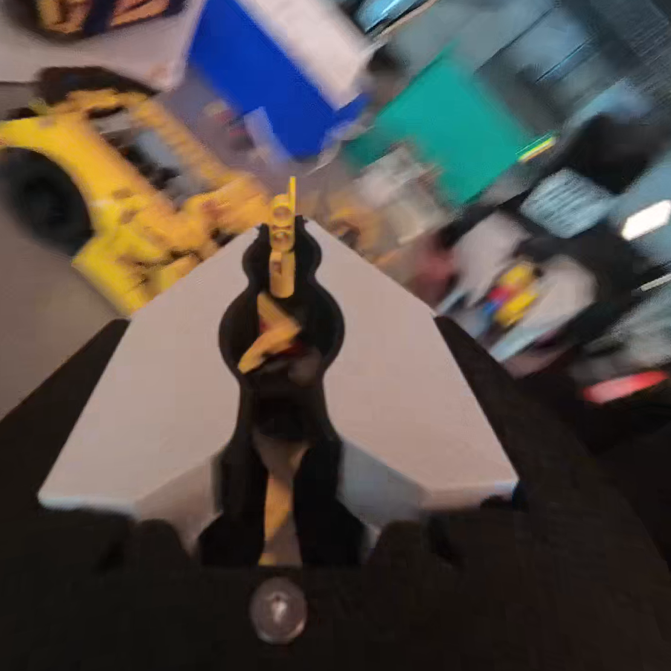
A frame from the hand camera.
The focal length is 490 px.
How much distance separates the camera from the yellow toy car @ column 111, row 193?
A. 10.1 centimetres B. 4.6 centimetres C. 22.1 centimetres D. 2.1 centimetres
C
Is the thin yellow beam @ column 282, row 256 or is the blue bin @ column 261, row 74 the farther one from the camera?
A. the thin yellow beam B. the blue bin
B
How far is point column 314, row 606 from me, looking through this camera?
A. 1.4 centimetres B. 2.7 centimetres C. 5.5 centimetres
C
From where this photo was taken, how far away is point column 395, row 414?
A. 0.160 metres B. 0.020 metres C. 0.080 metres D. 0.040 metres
C
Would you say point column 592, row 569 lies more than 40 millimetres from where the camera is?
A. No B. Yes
B
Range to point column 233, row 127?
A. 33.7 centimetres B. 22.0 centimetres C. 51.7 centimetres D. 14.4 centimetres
C
